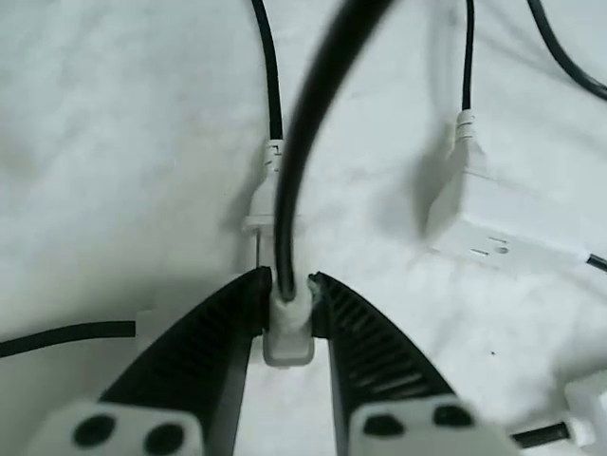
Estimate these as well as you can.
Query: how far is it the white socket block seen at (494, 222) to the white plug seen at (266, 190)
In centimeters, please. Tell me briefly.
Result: roughly 8.4 centimetres
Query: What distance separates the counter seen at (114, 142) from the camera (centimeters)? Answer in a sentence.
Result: It's 17.4 centimetres away.
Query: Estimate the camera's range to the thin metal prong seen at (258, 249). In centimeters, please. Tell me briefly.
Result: Close to 16.4 centimetres.
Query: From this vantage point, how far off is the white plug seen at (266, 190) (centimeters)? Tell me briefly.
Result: 16.6 centimetres, roughly.
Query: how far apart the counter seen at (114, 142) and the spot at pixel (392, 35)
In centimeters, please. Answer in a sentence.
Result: It's about 13.5 centimetres.
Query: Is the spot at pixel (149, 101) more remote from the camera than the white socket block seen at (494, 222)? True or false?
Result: True
